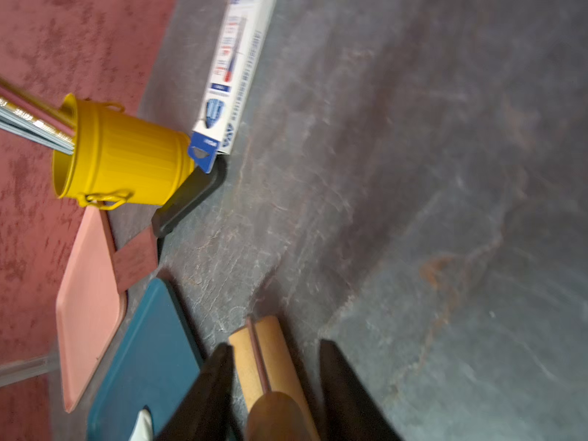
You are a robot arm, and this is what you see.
If someone blew on the blue tray at pixel (x=156, y=366) from the side facing away from the middle of the photo, which way would it drift in the image, right or left? Right.
If one sentence says the blue tray at pixel (x=156, y=366) is not left of centre and another says the blue tray at pixel (x=156, y=366) is not right of centre, which sentence is wrong, the second or the first? The first.
